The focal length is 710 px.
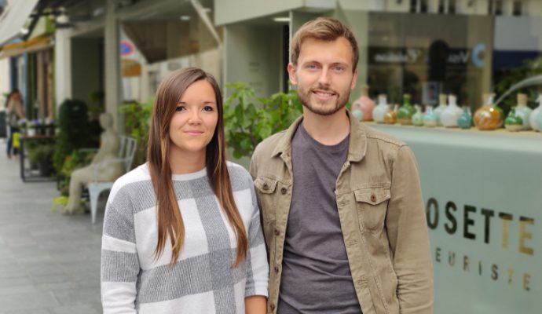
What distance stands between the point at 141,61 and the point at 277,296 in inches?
429

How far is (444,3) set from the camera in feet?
25.7

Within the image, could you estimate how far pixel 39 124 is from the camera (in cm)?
1619

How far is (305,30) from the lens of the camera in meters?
2.17

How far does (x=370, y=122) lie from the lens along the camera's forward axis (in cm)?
604

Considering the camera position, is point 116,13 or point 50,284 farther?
point 116,13

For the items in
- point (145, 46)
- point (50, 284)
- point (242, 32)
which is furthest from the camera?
point (145, 46)

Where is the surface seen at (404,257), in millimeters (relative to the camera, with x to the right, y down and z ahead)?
(419, 316, 2213)

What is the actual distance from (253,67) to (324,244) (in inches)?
255

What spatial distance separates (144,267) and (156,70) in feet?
33.1

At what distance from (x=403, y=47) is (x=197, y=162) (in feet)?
23.0

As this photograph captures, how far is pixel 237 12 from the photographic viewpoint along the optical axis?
25.8 ft

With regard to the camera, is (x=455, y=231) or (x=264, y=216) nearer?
(x=264, y=216)

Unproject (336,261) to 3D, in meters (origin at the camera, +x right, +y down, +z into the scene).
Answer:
(0.20, 0.32, 2.16)

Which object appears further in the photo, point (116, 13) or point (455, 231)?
point (116, 13)

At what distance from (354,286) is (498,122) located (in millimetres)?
2873

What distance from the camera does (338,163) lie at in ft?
7.27

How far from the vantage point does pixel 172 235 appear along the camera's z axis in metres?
2.10

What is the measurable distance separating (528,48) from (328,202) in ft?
23.1

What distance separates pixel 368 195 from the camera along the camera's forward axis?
2.19 meters

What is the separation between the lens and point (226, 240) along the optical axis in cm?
217

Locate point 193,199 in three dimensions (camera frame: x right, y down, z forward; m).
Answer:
(-0.24, 0.13, 2.19)

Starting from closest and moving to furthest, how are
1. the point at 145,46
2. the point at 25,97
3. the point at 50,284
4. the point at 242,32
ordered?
the point at 50,284
the point at 242,32
the point at 145,46
the point at 25,97
